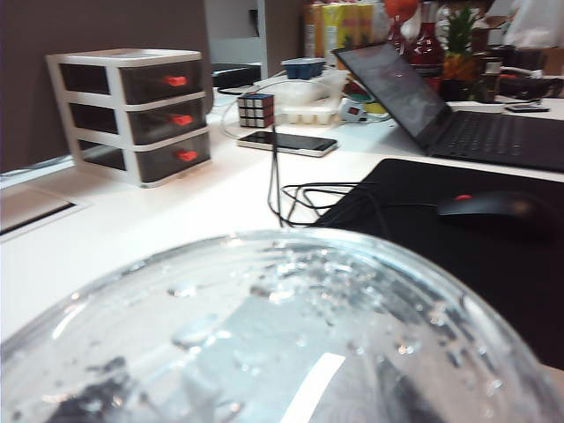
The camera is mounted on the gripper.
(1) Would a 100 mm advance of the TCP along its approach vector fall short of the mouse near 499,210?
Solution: Yes.
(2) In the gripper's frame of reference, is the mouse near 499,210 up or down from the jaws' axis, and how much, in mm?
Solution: down 104
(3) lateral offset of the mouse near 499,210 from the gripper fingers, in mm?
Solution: right 206
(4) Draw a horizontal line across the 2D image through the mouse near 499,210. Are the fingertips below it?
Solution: Yes.
